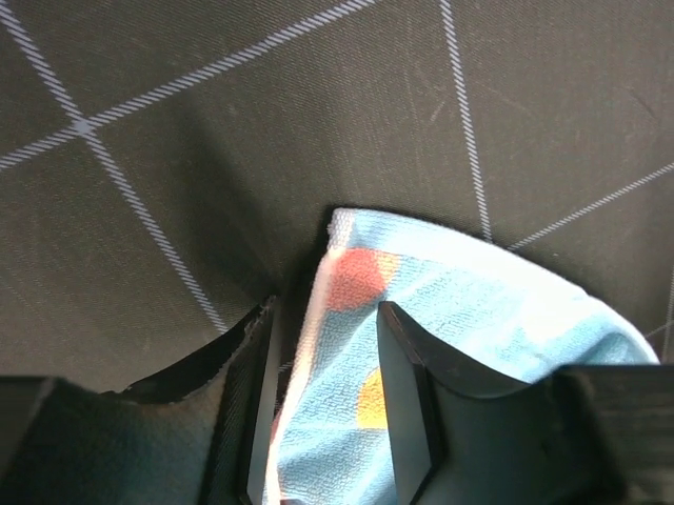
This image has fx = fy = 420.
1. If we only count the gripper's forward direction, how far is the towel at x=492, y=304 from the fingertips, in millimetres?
That'd be 15 mm.
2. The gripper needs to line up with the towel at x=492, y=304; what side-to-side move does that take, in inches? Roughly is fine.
My estimate is 3 in right.
